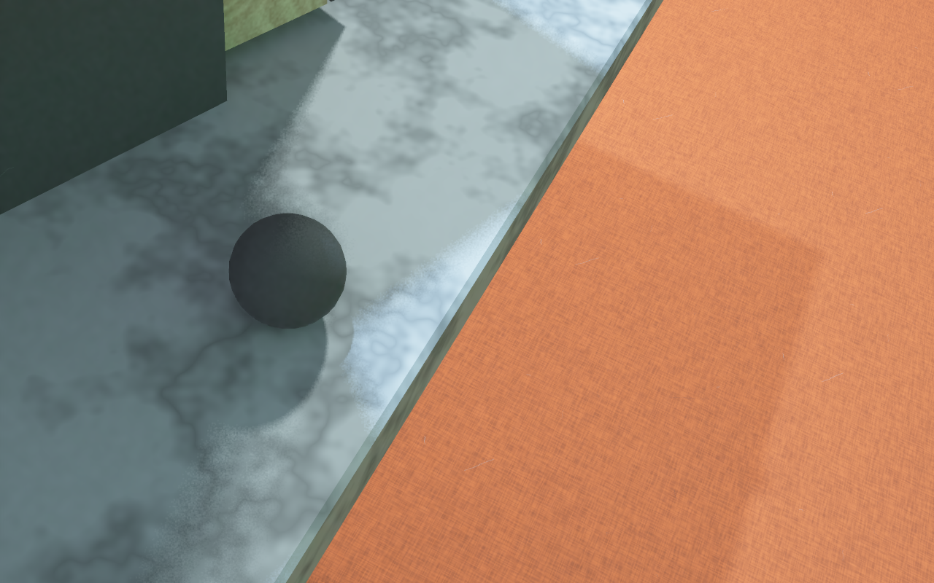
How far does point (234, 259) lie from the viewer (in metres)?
0.24

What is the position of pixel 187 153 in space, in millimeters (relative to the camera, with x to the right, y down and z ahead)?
(-88, -44, 293)

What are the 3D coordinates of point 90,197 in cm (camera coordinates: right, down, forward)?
(-11.2, -2.8, 27.6)

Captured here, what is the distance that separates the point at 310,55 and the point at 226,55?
0.03m

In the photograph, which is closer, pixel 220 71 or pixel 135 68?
pixel 135 68

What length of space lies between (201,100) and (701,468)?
826 millimetres

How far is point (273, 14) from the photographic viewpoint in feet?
1.05

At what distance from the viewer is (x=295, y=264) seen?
237 mm

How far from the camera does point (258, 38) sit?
33.3cm

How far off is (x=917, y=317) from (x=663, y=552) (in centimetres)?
52.0

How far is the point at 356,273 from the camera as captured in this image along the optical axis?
0.28m

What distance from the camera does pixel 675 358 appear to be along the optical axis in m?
1.10

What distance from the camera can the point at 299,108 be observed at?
315 mm

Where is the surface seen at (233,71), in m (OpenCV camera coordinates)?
(-0.080, -0.076, 0.320)

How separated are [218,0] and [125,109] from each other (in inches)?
1.69

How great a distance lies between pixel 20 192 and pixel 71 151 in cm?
1.8

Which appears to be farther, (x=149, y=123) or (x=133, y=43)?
(x=149, y=123)

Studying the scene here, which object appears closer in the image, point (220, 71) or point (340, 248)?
point (340, 248)

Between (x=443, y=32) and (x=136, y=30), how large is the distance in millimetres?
127

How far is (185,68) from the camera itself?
0.29 m

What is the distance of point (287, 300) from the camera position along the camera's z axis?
239 millimetres
